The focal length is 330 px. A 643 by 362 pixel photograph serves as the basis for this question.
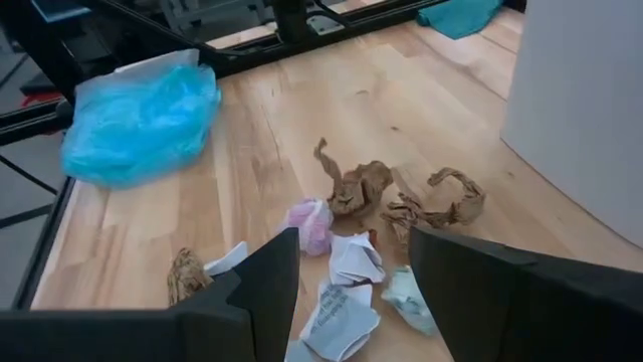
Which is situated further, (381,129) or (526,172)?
(381,129)

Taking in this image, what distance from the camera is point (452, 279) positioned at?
3.09 inches

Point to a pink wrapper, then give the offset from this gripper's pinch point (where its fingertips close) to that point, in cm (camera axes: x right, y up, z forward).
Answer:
[308,223], offset (-2.3, -1.6, 16.7)

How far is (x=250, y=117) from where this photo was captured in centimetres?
45.1

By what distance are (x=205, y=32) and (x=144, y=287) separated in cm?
270.3

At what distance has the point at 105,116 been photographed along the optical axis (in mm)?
415

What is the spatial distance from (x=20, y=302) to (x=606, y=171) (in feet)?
1.69

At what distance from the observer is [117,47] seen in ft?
1.60

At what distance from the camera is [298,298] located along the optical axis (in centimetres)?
25.9

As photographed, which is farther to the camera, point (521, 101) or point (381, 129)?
point (381, 129)

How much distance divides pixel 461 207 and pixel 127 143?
37.6cm

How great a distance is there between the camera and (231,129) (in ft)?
1.44

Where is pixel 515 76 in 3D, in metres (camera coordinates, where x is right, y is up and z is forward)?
(0.176, 0.096, 0.294)

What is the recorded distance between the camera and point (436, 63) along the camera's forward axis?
1.537 feet

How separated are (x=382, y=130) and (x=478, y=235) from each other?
6.62 inches

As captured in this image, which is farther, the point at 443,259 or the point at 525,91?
the point at 525,91

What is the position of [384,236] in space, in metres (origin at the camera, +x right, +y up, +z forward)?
(0.054, -0.047, 0.286)

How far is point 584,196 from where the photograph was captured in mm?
268
